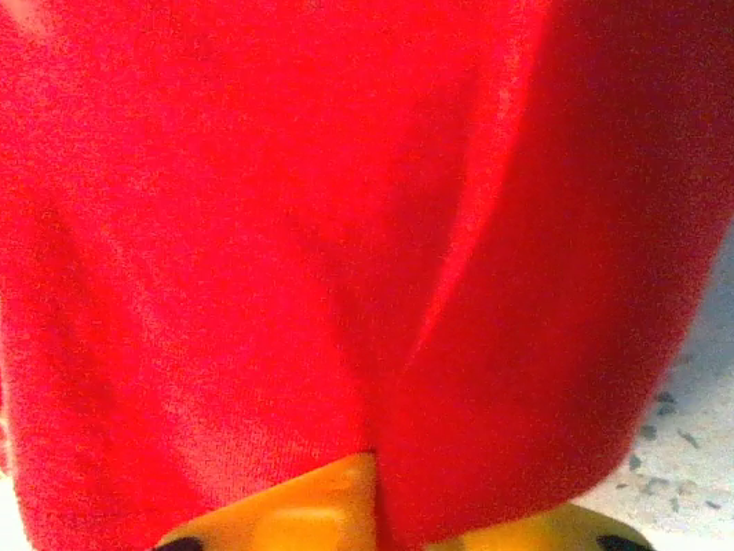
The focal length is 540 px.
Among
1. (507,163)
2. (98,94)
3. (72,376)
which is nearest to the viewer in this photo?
(507,163)

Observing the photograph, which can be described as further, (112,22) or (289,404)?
(289,404)

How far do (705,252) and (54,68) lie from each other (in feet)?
0.31

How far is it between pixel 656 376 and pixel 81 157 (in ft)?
0.31

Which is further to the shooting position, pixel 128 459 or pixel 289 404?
pixel 128 459

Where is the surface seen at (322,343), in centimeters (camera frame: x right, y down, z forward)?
(-0.7, 1.1, 8.9)

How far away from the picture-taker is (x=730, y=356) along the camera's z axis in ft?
0.21

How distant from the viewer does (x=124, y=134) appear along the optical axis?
0.279ft

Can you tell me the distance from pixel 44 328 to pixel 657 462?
121 mm

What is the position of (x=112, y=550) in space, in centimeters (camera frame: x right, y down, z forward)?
(-6.9, 7.4, 14.6)

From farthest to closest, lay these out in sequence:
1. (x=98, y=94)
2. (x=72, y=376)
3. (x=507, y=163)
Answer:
1. (x=72, y=376)
2. (x=98, y=94)
3. (x=507, y=163)

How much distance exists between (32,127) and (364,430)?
7.7cm

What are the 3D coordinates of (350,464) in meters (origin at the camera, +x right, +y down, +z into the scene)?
(-0.003, 0.030, 0.084)

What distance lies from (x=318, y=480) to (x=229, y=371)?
3.0 centimetres

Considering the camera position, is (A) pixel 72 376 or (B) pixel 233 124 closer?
(B) pixel 233 124

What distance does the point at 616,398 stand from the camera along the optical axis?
0.234 feet

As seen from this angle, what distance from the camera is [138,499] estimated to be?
13.8 centimetres

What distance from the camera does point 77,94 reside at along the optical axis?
85 mm

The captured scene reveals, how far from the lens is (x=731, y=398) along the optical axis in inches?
2.60

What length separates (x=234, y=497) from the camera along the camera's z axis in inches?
4.69

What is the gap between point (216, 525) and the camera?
0.220 ft

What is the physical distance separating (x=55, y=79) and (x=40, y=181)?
0.074ft

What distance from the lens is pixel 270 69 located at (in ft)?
0.23
